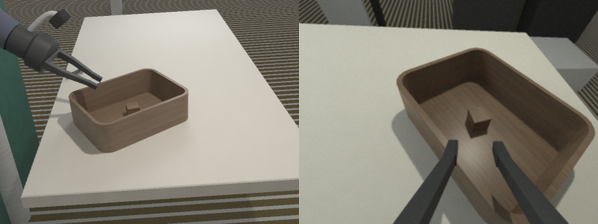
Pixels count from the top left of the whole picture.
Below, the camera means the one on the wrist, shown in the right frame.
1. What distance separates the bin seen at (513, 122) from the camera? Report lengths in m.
0.245 m
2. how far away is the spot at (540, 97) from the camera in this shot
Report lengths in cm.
21.0 cm
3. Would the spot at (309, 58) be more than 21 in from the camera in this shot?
No
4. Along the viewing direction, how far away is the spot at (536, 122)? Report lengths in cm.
23.8 cm
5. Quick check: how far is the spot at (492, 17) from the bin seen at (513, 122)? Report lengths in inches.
73.4 in
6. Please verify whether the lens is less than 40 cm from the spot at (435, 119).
Yes
